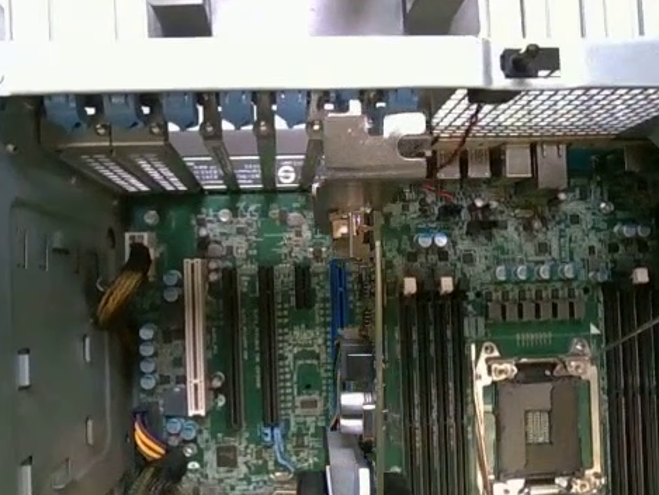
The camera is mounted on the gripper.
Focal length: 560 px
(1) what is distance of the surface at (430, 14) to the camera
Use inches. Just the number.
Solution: 13
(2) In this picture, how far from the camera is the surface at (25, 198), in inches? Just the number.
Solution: 8
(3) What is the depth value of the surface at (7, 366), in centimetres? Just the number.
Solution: 17
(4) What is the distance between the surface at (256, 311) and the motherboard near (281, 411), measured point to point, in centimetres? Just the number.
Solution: 6
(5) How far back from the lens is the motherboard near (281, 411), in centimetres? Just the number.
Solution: 31
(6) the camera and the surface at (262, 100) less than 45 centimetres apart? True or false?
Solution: True
